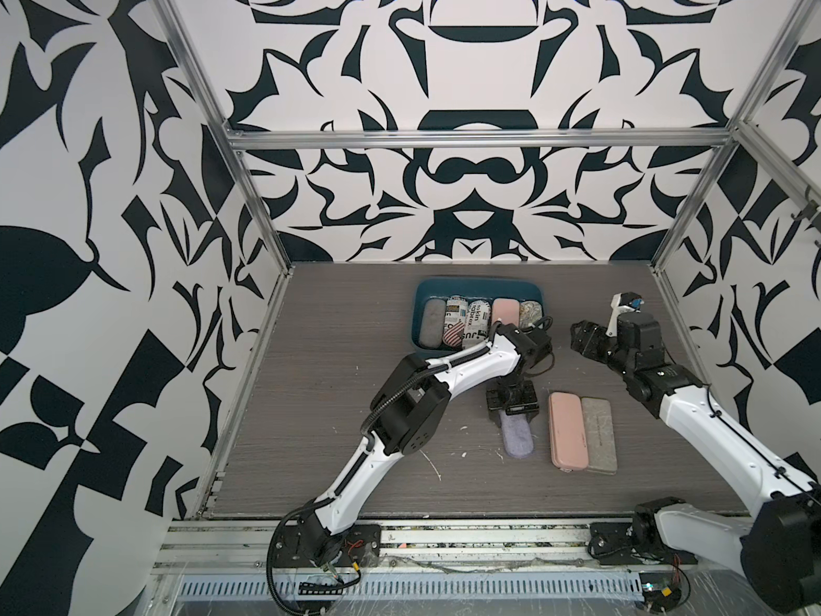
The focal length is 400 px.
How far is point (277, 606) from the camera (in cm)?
68.8
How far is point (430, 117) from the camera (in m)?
0.928
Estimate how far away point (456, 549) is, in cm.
75.6
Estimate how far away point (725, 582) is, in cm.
72.0
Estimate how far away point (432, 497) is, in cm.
81.8
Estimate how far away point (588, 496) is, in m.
0.819
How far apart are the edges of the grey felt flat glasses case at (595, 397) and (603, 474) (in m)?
0.164
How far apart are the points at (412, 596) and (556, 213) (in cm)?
96.6
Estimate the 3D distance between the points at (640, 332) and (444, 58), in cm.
66.7
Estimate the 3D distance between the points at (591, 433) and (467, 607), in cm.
41.3
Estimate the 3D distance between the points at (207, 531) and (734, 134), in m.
1.424
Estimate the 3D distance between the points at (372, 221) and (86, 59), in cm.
65.4
